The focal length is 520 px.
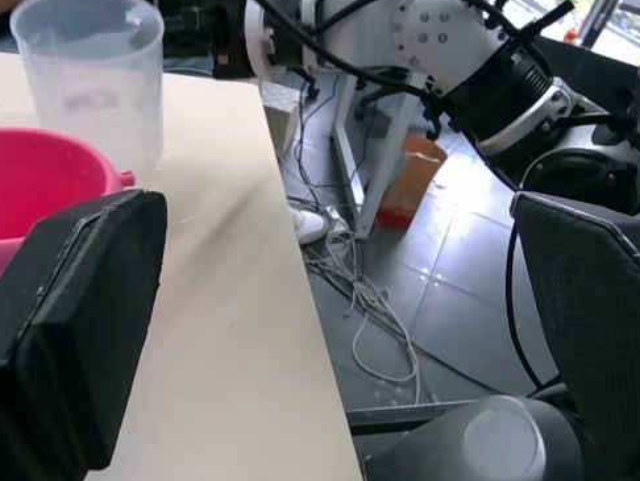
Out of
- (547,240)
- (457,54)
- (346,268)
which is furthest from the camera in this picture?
(346,268)

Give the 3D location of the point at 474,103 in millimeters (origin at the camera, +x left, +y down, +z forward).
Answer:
(-105, -93, 351)

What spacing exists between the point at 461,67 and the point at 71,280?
329mm

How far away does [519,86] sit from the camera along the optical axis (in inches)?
13.26

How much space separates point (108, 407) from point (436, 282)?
1347 mm

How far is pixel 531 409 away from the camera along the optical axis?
383 millimetres

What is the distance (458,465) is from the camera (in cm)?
38.5

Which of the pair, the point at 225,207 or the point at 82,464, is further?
the point at 225,207

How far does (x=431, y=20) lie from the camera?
33.0 cm

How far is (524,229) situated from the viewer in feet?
0.323

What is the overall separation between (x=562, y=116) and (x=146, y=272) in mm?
326

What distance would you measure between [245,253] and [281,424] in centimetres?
14.4

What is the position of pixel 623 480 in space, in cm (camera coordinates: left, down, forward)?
(-4.1, 3.2, 7.0)

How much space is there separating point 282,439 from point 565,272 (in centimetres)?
23.1

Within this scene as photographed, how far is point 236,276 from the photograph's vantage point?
372 mm

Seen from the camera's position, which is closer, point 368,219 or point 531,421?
point 531,421

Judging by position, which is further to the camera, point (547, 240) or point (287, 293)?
point (287, 293)

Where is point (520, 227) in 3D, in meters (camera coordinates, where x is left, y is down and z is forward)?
(-0.039, -0.003, 0.101)

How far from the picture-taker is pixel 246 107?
56.2 centimetres

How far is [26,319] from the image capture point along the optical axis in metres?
0.056

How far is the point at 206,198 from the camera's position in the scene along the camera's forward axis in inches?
16.72

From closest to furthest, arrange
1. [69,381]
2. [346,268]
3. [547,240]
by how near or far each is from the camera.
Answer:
1. [69,381]
2. [547,240]
3. [346,268]

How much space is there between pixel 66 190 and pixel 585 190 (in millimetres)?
311
